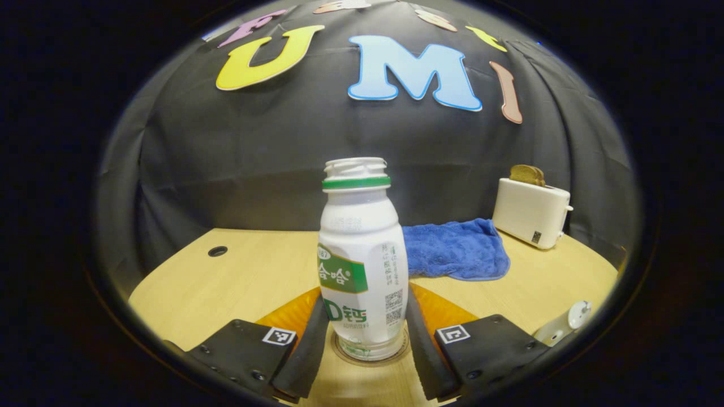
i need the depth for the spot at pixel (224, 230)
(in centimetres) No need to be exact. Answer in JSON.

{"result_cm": 44}

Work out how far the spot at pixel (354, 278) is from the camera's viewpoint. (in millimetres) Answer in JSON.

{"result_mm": 86}

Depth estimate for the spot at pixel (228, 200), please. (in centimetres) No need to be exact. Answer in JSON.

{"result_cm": 40}

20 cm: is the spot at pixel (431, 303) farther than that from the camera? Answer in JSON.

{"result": false}

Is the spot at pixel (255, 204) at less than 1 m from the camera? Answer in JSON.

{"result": true}

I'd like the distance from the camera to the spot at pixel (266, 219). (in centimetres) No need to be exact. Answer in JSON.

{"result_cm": 43}

